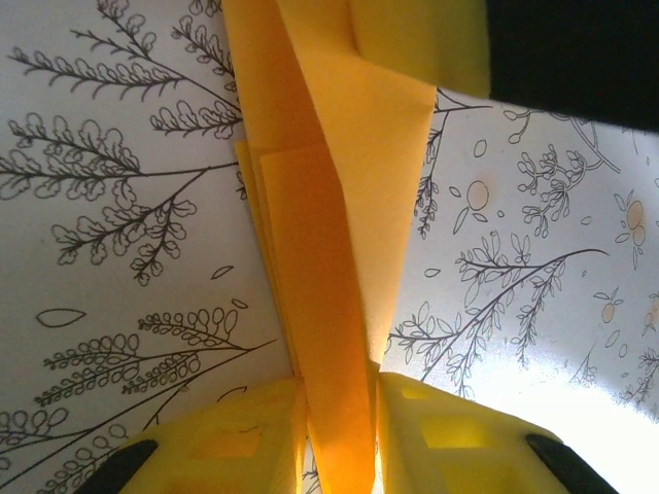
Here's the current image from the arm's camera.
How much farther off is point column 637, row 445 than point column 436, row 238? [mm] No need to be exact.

70

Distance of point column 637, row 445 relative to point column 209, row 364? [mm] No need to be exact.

204

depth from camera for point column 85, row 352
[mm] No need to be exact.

73

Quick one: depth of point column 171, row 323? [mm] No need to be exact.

80

